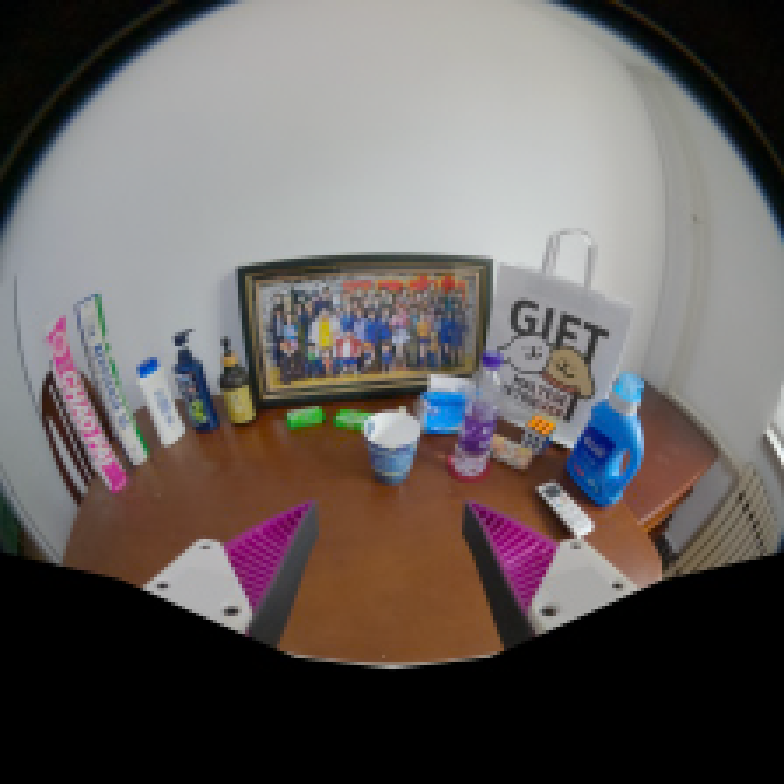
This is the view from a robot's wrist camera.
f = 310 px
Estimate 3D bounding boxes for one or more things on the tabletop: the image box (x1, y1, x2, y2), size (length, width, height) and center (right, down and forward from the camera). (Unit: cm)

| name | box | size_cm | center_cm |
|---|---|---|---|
| blue and white cup | [364, 410, 420, 486] | [9.3, 8.9, 10.9] | [0.0, 10.3, 52.1] |

